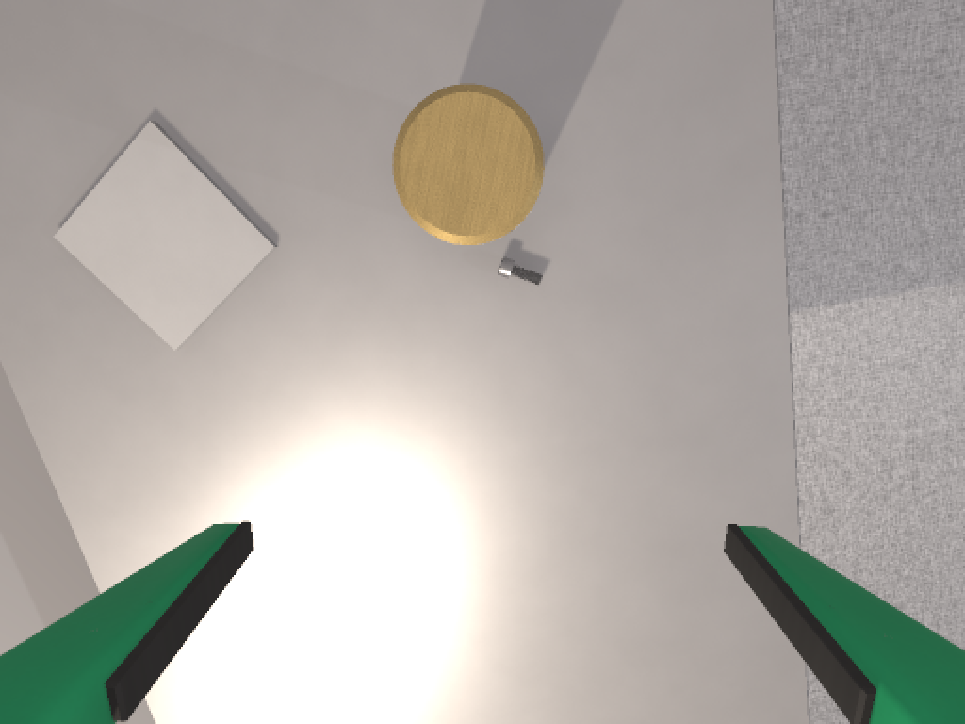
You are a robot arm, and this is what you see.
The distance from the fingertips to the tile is 346 mm.
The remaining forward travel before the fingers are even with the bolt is 255 mm.
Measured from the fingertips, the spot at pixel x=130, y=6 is 398 mm away.
